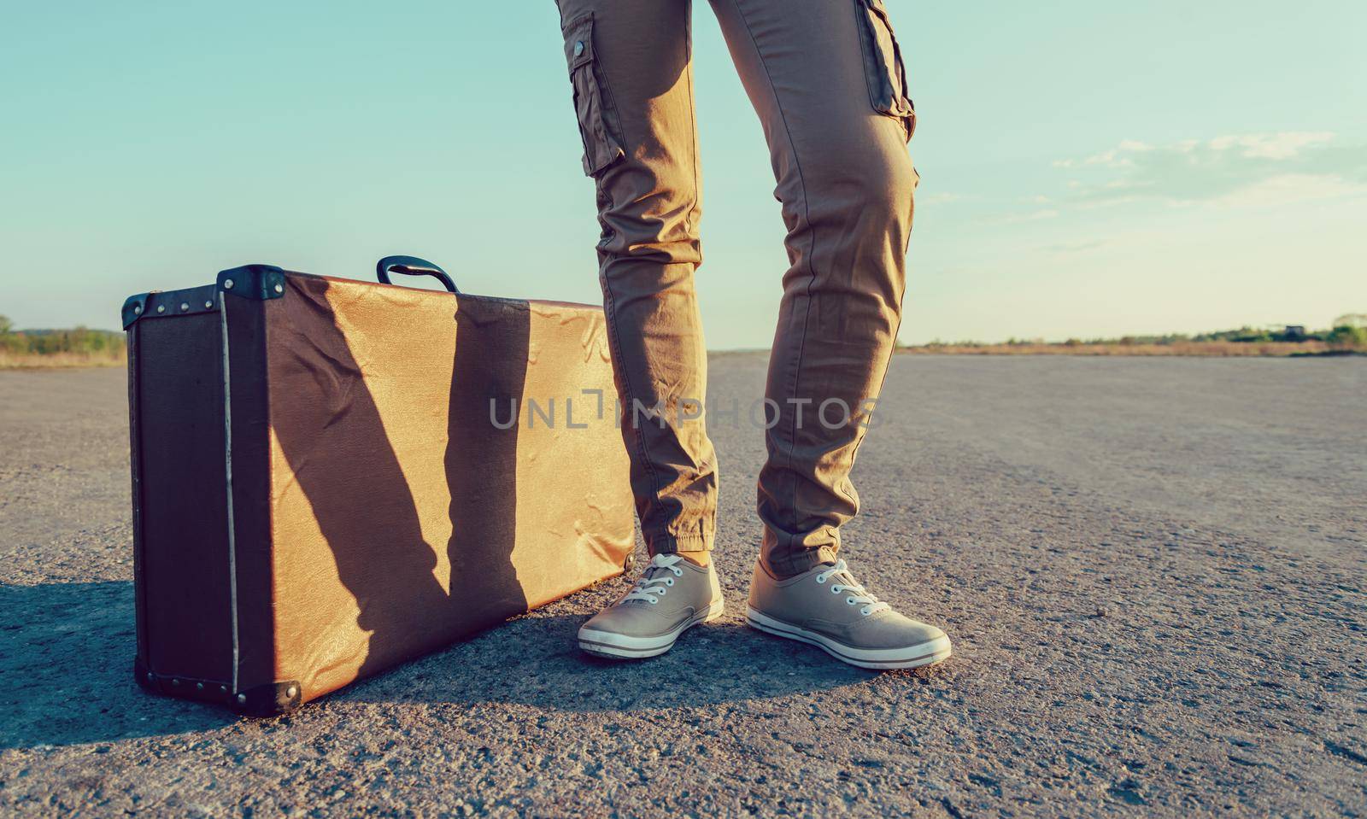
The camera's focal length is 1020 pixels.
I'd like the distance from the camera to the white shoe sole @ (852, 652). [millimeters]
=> Its depth is about 1067 millimeters.
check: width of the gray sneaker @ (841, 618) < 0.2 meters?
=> Yep.
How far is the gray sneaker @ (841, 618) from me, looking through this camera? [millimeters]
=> About 1096 millimeters from the camera.
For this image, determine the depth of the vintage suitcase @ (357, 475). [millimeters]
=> 1031 millimeters.
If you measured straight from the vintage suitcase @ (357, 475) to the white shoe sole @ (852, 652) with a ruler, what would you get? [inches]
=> Around 21.4 inches.
